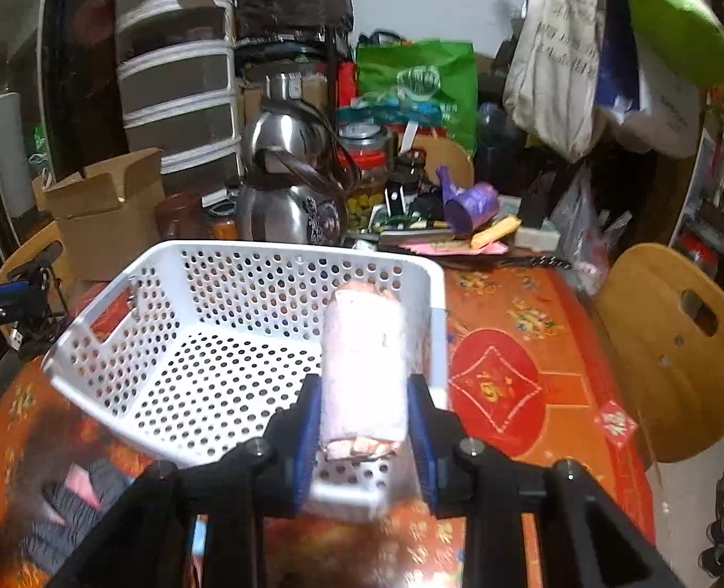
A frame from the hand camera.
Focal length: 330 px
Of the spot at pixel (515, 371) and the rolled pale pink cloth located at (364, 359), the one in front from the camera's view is the rolled pale pink cloth located at (364, 359).
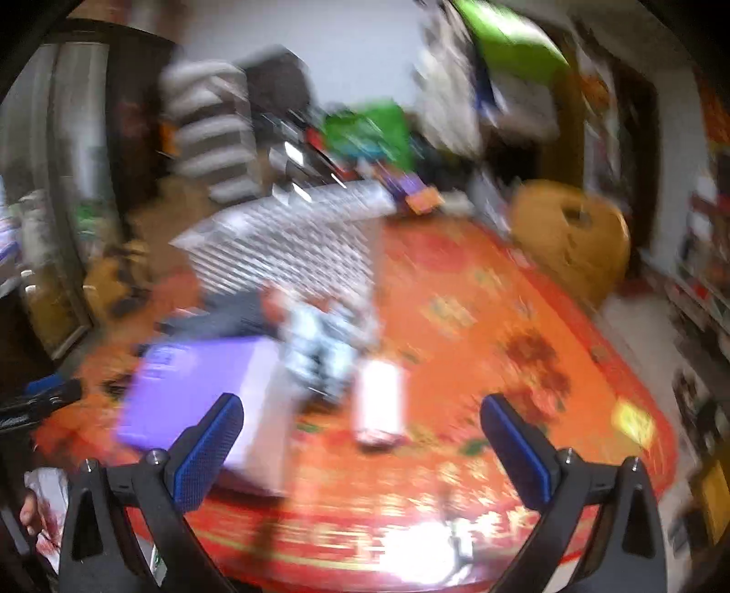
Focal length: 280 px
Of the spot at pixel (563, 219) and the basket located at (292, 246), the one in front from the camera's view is the basket located at (292, 246).
